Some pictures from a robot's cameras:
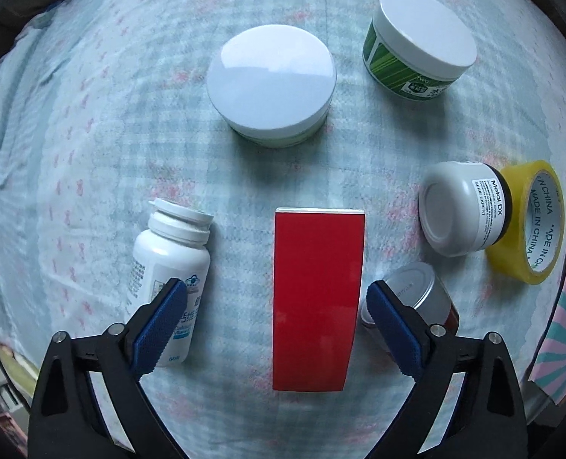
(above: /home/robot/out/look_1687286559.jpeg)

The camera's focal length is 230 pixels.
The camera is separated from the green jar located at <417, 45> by 7.5 centimetres.
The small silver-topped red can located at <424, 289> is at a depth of 9.6 centimetres.
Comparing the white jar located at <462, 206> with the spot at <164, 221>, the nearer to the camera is the white jar located at <462, 206>.
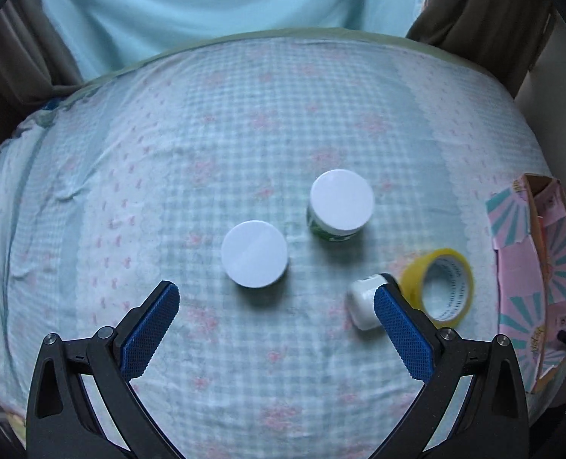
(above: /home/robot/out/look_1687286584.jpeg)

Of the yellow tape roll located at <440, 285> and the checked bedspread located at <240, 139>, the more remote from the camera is the checked bedspread.
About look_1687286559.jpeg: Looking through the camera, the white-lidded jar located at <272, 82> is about 9.6 centimetres away.
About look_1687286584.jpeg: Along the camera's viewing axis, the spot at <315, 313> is 24.3 centimetres out.
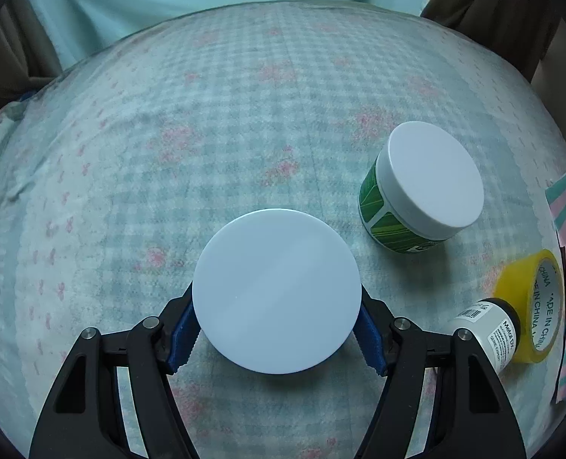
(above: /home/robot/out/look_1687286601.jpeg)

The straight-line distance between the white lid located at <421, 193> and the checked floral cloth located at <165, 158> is 17.5 centimetres.
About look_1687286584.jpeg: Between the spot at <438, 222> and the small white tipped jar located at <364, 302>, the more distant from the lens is the spot at <438, 222>.
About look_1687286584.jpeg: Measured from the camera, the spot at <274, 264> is 22.3 centimetres away.
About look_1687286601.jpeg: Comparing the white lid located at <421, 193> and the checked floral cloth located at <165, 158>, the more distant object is the checked floral cloth.
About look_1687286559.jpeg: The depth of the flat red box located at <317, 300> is 10.0 centimetres.
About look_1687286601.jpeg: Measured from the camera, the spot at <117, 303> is 12.3 centimetres away.
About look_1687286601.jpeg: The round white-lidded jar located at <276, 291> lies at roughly 8.5 centimetres from the camera.
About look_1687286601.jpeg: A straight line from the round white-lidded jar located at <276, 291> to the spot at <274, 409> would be 8.6 centimetres long.
